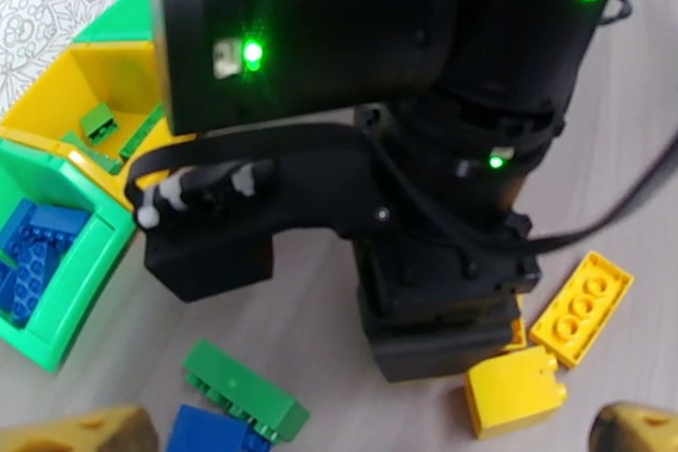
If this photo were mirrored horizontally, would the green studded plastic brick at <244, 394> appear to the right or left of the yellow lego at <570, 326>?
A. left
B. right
B. right
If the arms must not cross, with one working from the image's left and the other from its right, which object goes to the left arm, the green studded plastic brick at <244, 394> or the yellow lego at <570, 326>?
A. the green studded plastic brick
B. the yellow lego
A. the green studded plastic brick
